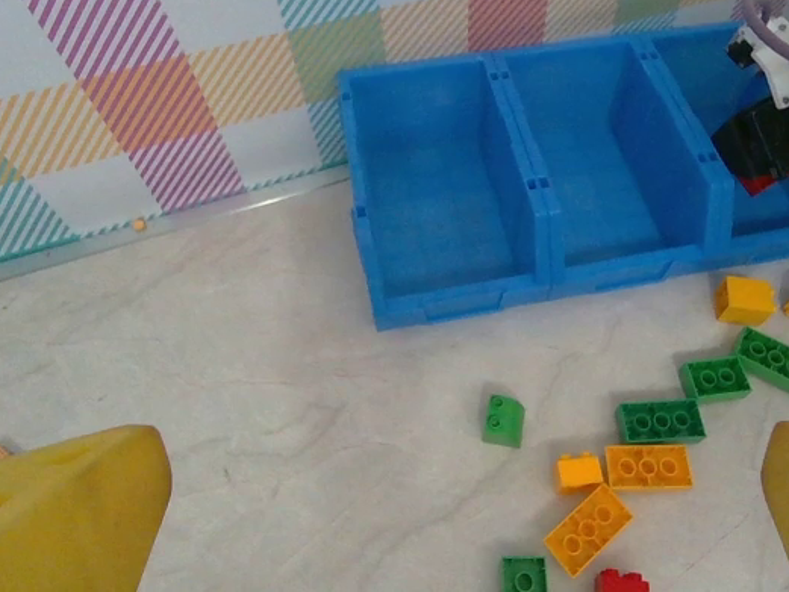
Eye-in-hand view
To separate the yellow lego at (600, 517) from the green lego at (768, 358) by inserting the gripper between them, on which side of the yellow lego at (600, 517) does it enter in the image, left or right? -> Right
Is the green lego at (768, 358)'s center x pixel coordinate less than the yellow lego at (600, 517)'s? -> No
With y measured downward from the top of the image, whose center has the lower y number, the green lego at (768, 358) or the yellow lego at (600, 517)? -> The green lego
